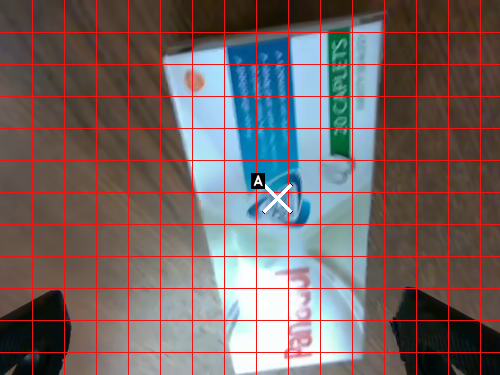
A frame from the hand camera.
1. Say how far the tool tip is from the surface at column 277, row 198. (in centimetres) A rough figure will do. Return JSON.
{"value_cm": 3}
